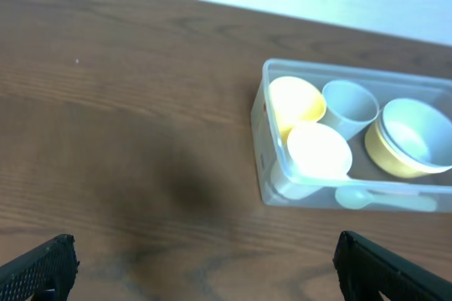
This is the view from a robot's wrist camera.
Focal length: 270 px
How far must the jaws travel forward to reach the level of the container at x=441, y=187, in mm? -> 199mm
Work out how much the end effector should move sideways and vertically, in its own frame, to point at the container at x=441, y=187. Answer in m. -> right 0.285m / down 0.105m
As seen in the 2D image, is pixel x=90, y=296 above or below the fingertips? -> below
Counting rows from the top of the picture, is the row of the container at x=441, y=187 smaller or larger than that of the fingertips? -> smaller
